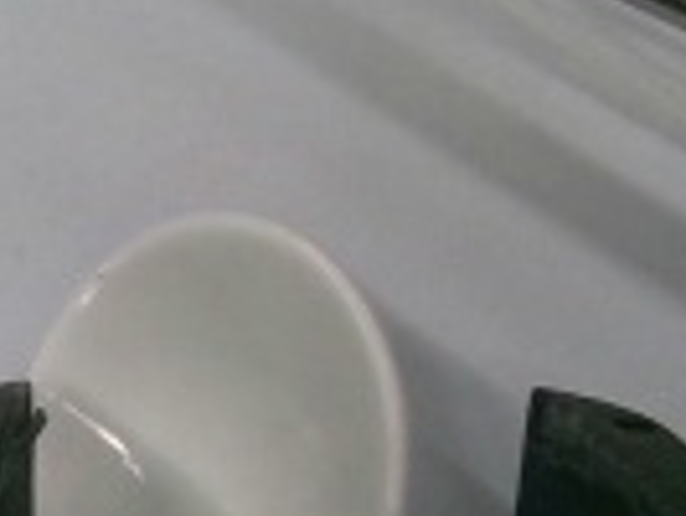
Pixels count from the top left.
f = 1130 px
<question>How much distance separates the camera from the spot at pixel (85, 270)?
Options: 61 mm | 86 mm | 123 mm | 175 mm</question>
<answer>123 mm</answer>
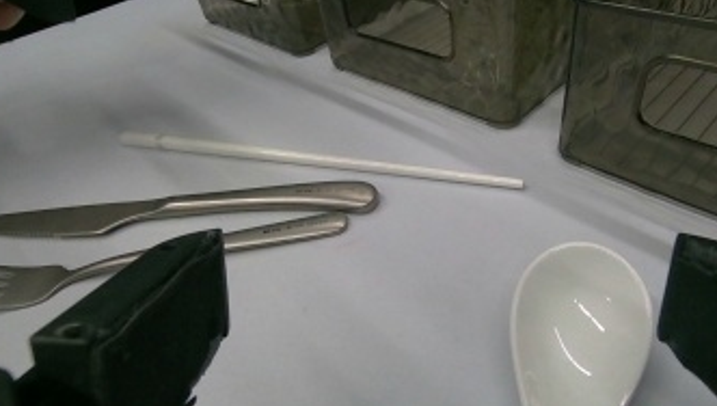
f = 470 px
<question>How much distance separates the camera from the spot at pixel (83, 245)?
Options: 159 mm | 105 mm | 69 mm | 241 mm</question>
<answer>241 mm</answer>
